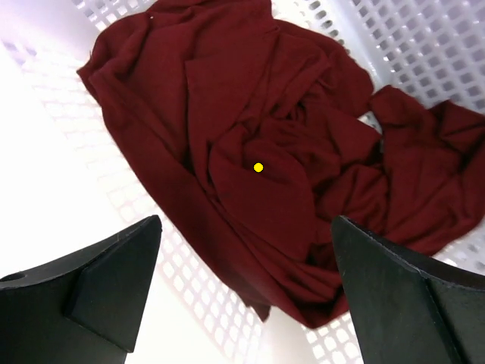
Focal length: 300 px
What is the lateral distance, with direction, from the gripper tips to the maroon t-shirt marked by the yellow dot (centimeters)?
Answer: 0.8 cm right.
